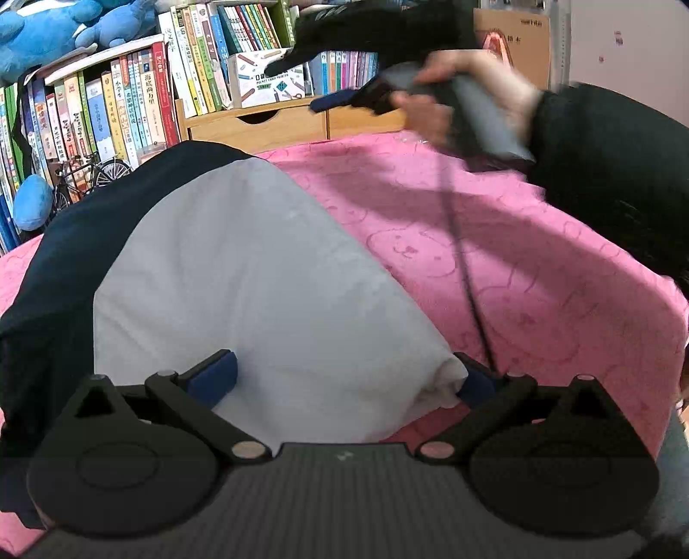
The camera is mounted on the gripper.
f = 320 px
the spot at pixel (387, 64) to the spot at pixel (427, 428) dist (cm):
25
the spot at pixel (577, 320) camera range (cm):
17
3D distance between the spot at pixel (406, 44) and the spot at pixel (577, 320) (cm):
23
lens-to-spot at pixel (232, 445) distance (cm):
6
